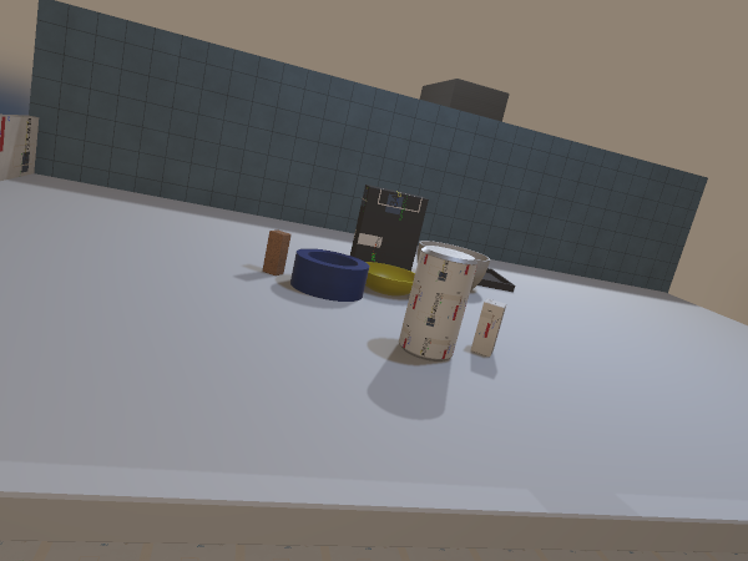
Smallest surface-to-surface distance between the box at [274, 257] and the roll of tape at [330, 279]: 2.3 centimetres
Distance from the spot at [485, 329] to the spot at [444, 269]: 12.7 centimetres
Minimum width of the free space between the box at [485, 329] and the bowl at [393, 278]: 17.0 centimetres
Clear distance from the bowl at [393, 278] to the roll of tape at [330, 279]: 0.7 centimetres
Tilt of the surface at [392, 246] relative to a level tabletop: 90 deg
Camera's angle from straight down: 77 deg
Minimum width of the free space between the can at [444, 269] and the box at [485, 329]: 3.9 centimetres
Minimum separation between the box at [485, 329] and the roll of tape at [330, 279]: 18.5 centimetres
